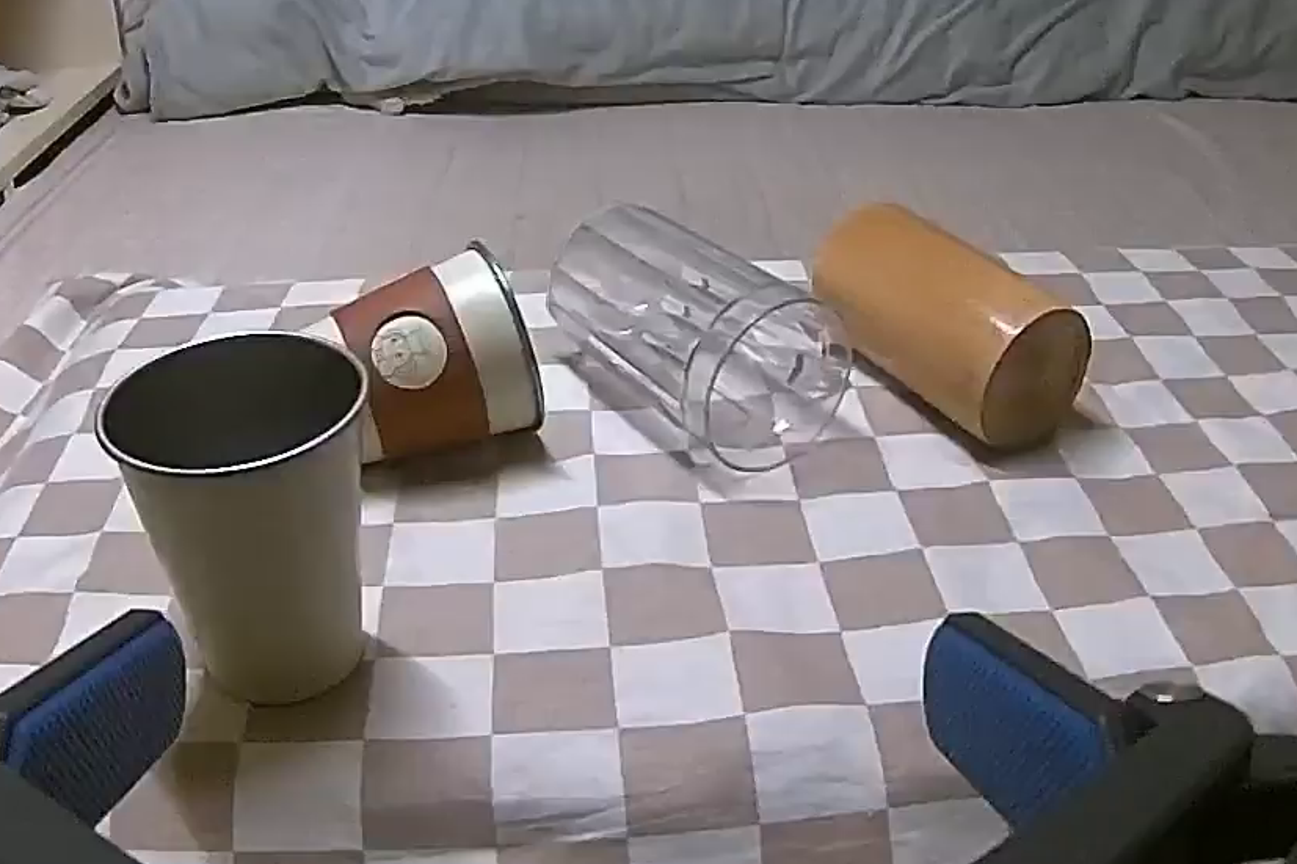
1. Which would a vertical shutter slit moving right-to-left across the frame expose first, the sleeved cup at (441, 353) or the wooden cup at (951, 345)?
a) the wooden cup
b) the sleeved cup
a
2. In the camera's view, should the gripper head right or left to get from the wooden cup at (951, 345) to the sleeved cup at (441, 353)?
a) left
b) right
a
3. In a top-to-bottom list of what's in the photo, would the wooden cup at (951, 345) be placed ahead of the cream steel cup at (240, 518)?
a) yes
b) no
a
